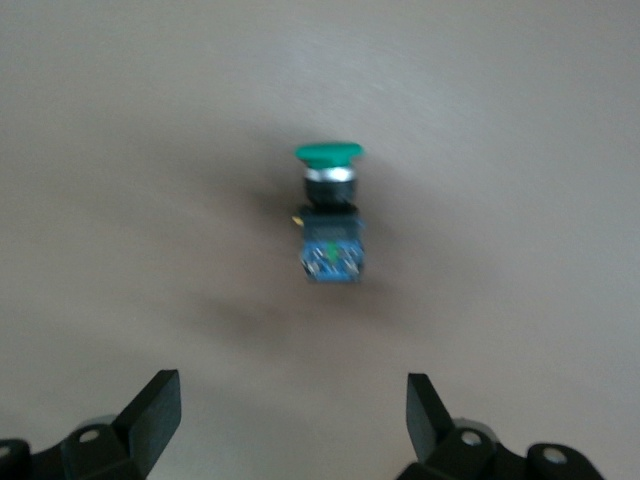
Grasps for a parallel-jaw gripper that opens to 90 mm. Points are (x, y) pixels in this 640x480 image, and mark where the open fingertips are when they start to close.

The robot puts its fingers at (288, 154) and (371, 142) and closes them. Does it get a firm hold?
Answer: Yes

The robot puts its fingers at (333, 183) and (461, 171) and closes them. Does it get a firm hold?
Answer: No

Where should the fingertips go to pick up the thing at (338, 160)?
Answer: [[281, 208], [377, 207]]

